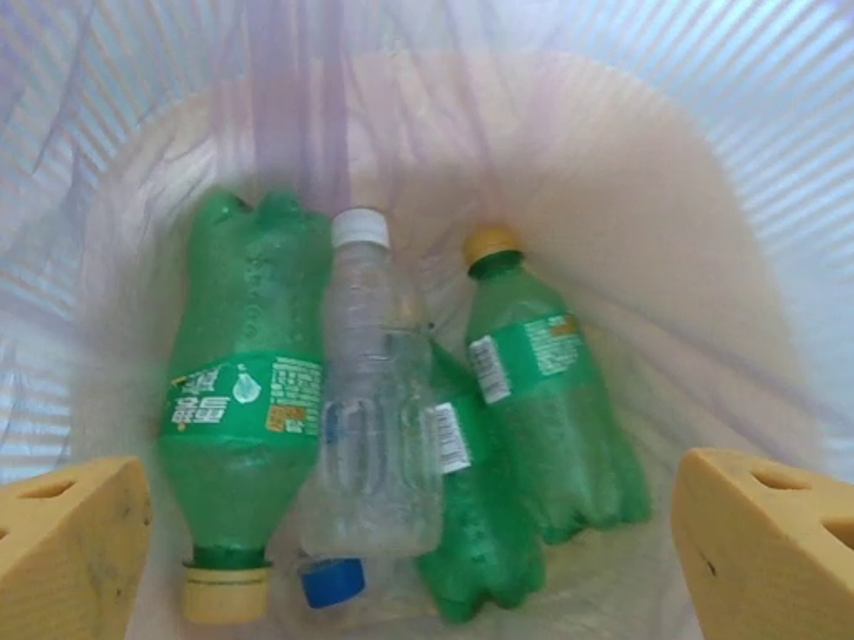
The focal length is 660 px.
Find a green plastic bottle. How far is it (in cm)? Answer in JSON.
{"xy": [239, 431], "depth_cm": 23.6}
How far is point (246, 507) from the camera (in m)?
0.236
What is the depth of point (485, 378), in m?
0.325
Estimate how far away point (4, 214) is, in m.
0.150
